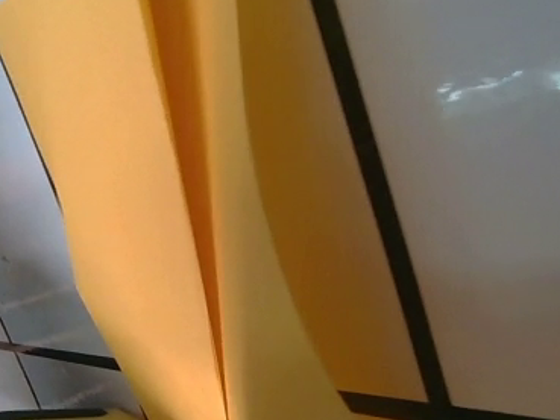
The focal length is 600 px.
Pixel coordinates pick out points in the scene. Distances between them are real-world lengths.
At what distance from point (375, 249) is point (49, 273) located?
12.4 centimetres

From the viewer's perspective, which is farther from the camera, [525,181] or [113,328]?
[113,328]

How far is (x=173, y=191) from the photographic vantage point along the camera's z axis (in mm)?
104

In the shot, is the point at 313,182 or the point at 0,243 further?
the point at 0,243

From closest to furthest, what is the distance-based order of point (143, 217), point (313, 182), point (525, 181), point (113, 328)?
point (525, 181)
point (313, 182)
point (143, 217)
point (113, 328)

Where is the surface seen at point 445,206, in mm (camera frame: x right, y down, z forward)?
(20, 0, 71)

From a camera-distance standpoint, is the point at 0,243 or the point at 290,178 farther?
the point at 0,243

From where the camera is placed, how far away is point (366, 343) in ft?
0.290

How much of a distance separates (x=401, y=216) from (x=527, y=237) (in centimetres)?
1.7

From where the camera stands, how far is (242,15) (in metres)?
0.086

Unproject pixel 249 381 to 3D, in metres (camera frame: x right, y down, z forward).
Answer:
(-0.005, 0.029, 0.099)

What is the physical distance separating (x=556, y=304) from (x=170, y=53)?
0.218 ft

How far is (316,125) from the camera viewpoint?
0.082 meters

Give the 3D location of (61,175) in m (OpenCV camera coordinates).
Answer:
(-0.048, -0.007, 0.133)

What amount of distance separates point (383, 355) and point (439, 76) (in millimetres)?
41

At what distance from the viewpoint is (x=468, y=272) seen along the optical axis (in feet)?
0.235

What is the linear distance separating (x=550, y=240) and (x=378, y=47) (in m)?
0.029

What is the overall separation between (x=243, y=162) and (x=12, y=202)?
0.113 meters

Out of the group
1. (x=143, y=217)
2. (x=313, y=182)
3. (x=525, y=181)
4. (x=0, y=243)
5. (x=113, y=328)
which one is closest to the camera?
(x=525, y=181)

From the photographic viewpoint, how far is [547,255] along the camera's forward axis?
0.209 feet

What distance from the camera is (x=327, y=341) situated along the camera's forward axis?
95 millimetres

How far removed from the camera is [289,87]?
0.084 metres

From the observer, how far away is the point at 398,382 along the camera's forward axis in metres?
0.086
